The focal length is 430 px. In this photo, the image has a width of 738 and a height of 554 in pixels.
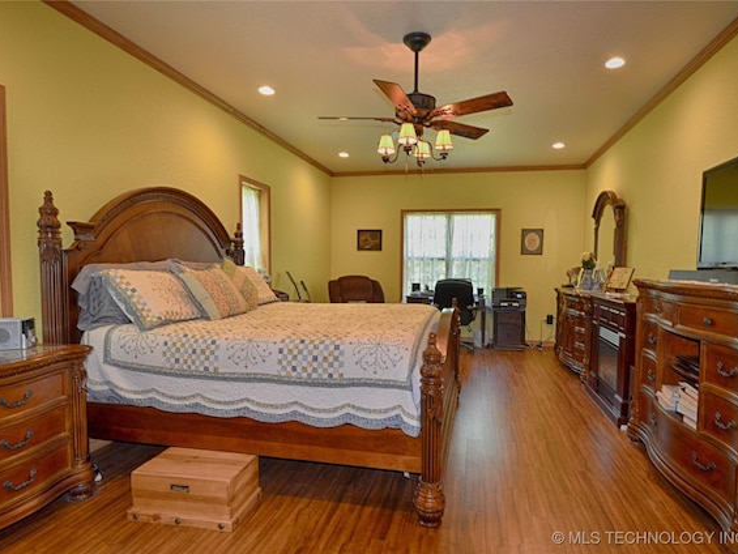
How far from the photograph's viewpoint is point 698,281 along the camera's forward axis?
2.41 m

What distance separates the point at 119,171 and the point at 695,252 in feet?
13.6

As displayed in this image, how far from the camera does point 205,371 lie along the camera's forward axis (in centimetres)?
228

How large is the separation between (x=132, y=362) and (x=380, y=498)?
154cm

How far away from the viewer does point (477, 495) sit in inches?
89.8

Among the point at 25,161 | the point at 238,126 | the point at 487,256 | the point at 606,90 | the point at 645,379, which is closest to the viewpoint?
the point at 25,161

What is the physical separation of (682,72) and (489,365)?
3.41 metres

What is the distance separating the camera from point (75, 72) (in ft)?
8.71

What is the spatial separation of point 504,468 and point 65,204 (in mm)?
3108

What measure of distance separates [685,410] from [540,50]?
2.47 meters

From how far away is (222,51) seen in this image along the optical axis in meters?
3.09

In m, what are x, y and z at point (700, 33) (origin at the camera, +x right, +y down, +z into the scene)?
(2.15, -1.58, 2.77)

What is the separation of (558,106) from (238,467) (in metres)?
4.08

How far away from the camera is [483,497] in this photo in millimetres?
2266

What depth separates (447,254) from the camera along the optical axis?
6.92 m

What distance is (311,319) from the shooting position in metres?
2.98

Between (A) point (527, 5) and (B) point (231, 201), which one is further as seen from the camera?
(B) point (231, 201)

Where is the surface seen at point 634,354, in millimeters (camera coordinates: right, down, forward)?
(2012, 591, 3246)

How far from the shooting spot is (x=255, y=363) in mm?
2237

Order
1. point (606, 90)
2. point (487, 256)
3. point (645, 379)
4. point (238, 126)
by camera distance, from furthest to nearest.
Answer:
point (487, 256)
point (238, 126)
point (606, 90)
point (645, 379)

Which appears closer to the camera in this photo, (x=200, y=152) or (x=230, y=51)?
(x=230, y=51)

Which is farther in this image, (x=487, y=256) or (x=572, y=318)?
(x=487, y=256)

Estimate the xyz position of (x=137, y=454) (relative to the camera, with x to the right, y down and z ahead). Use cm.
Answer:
(-149, 114, 277)
